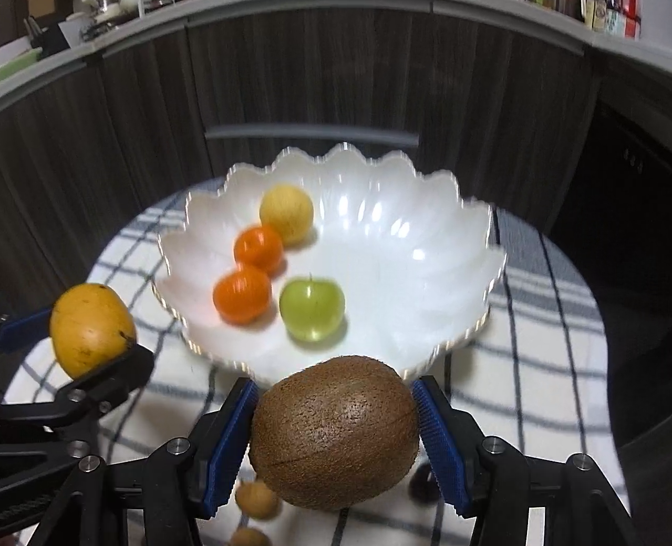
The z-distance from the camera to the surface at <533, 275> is 30.3 centimetres.
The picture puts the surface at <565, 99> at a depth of 52.1 centimetres.
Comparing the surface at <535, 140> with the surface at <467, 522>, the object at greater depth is the surface at <535, 140>.
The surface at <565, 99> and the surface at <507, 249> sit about 53.3 centimetres from each other.
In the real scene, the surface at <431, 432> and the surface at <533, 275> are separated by 28.8 centimetres, point to point.
